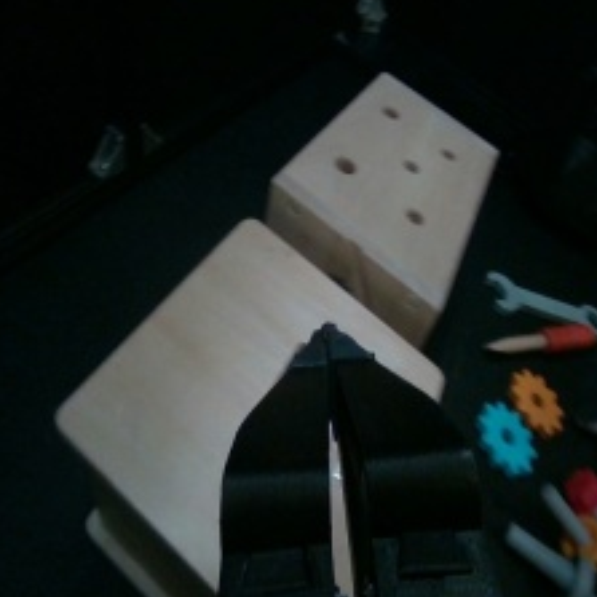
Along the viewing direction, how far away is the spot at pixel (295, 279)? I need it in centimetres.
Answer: 24.4 cm.
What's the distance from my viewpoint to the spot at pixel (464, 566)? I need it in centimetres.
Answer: 7.2 cm.
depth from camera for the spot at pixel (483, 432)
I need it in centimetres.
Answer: 33.2 cm.
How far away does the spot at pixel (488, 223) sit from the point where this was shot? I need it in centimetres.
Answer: 49.3 cm.
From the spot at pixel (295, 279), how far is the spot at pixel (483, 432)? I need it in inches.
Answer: 7.7 in.
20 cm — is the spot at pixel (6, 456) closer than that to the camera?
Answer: No.
